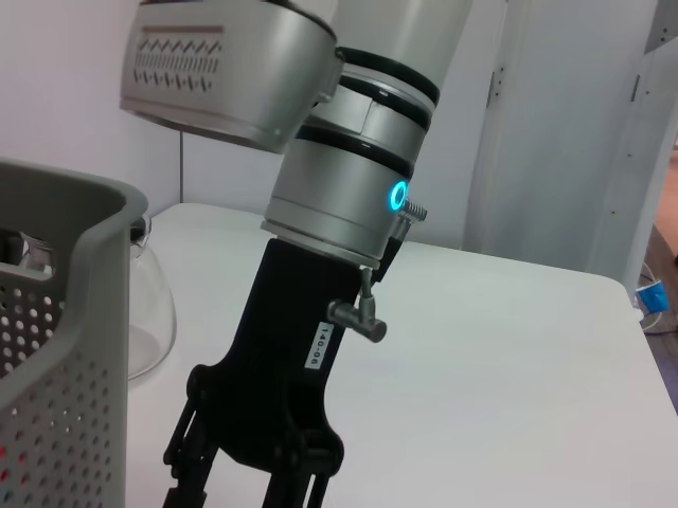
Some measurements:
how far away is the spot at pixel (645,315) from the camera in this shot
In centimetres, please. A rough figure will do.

189 centimetres

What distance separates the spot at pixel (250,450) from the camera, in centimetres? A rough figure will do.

27 centimetres

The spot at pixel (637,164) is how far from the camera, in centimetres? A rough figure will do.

169 centimetres

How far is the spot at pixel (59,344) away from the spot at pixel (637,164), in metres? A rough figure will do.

1.72 metres

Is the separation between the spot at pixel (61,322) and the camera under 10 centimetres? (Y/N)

N

